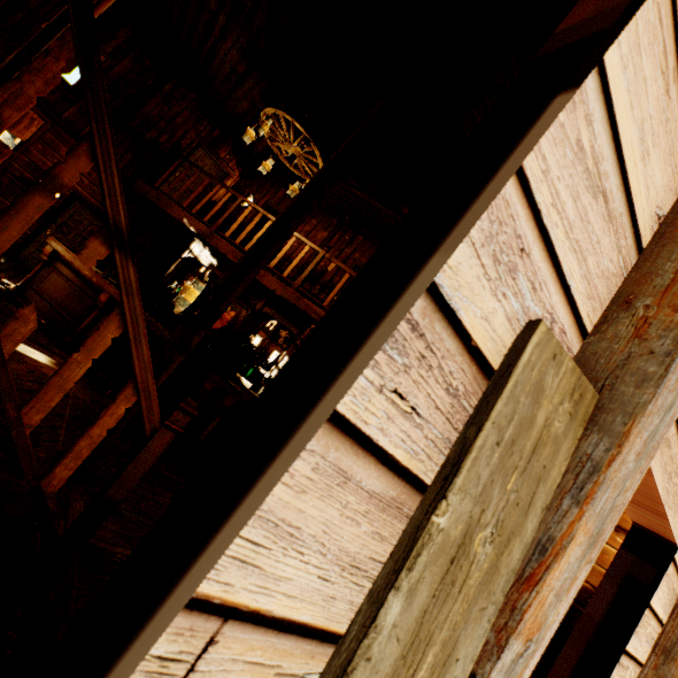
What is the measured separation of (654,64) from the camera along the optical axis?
758 millimetres

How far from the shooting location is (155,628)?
1.56 feet

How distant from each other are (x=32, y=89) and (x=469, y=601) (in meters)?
2.11

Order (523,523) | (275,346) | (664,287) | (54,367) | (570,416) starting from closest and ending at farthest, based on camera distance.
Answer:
(523,523) < (570,416) < (664,287) < (54,367) < (275,346)

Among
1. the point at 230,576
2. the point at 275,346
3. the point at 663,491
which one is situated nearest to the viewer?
the point at 230,576

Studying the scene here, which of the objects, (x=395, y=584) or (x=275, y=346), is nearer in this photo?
(x=395, y=584)

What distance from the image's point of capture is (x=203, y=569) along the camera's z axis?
1.60 feet

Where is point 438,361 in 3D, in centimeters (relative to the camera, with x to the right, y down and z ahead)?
(17, 4, 62)

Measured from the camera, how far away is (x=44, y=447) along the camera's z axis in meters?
3.05

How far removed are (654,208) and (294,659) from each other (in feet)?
4.01

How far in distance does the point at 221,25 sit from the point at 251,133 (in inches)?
114

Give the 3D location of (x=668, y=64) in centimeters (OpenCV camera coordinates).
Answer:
(69, -57, 79)

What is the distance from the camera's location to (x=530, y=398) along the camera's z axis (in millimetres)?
679

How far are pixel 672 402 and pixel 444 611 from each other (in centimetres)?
64

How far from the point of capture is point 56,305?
5771 mm

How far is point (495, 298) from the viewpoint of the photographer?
66 centimetres

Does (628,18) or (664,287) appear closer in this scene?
(628,18)

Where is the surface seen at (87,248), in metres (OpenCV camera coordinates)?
(-1.09, -0.39, 1.60)

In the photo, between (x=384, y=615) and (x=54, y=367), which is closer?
(x=384, y=615)

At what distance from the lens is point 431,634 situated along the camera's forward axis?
22.1 inches

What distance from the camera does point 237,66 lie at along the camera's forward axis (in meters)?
7.71

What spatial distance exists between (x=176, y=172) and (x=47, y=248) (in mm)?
4942

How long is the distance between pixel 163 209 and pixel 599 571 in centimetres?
956
